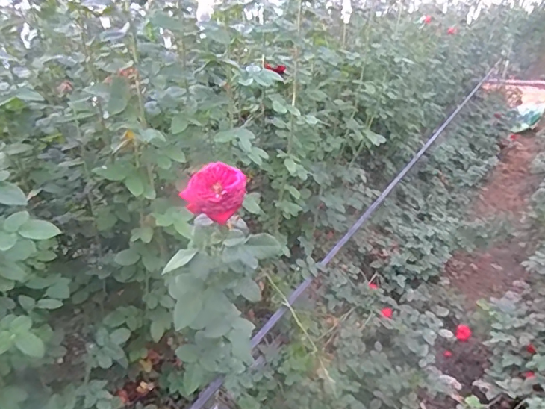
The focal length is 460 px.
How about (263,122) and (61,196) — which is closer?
(61,196)

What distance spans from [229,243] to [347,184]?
4.781ft

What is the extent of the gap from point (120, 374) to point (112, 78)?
0.73m

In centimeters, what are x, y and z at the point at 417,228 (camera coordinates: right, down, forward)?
(72.9, 11.8, 233.1)

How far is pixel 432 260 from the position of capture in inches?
81.75

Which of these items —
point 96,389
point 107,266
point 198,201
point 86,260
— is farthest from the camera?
point 86,260

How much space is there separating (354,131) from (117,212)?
924 millimetres

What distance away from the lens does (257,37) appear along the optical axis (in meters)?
1.48

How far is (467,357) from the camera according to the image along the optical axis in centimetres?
202.2

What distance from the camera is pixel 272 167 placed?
1594 millimetres

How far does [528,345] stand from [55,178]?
5.349 ft

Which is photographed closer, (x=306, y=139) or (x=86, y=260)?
(x=86, y=260)

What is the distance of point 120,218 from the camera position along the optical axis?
109.1cm

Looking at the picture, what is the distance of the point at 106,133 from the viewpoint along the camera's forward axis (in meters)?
1.14

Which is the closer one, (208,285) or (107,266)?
(208,285)

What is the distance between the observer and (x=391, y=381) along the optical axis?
157.1 cm

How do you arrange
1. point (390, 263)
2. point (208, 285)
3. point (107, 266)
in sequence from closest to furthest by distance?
point (208, 285), point (107, 266), point (390, 263)

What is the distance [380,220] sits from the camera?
233.1 cm

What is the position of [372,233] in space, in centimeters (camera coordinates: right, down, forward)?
(48.4, 14.3, 225.5)

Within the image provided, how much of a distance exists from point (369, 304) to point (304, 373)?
555mm

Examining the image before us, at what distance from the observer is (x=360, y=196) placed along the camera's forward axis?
2.15 meters

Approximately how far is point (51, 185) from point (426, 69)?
1981mm

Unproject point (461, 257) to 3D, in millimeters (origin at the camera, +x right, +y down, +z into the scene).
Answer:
(1125, 317, 2759)
